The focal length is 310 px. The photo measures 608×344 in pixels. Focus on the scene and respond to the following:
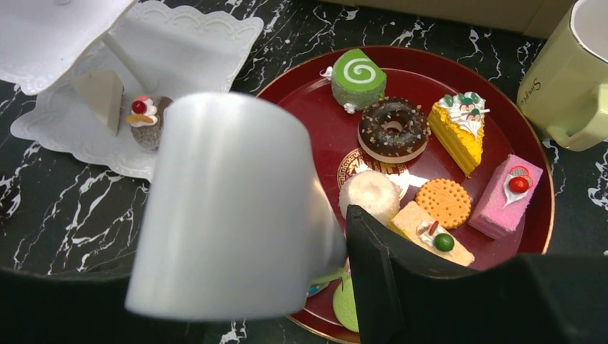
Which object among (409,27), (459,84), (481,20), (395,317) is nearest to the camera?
(395,317)

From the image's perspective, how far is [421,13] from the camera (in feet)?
1.24

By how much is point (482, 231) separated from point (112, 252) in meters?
0.36

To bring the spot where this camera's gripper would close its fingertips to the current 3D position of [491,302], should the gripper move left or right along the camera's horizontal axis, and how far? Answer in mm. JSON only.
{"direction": "right", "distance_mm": 33}

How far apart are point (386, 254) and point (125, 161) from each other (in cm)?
34.4

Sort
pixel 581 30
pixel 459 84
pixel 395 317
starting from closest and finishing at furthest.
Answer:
1. pixel 395 317
2. pixel 581 30
3. pixel 459 84

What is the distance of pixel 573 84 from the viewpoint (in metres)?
0.23

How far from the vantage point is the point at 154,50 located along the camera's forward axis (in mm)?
421

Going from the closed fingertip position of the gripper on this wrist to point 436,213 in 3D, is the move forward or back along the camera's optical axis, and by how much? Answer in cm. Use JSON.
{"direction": "forward", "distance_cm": 12.7}

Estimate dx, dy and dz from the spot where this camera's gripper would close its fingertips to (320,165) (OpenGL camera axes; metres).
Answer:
(0.025, 0.027, -0.173)

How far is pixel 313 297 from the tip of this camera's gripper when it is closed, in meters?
0.15

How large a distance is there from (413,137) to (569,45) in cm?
12.7

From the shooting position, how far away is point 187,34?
0.42 meters

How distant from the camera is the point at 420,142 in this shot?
0.29 m

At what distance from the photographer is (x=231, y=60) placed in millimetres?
393

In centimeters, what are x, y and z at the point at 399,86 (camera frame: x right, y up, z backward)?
(10.6, 10.0, -34.8)

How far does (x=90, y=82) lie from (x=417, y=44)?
38.9 centimetres

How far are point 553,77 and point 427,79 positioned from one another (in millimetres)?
121

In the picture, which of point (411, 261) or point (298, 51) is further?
point (298, 51)

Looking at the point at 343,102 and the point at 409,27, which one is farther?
the point at 409,27

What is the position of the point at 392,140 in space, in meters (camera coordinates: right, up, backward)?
(0.082, 0.032, -0.288)

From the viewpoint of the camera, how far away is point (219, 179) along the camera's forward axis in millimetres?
56

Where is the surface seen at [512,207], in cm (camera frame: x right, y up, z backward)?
(16.8, -2.6, -24.9)

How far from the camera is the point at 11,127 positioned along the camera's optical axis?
371 millimetres

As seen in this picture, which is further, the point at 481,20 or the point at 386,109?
the point at 481,20

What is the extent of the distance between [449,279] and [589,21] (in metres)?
0.30

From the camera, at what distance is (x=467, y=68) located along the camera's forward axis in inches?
12.57
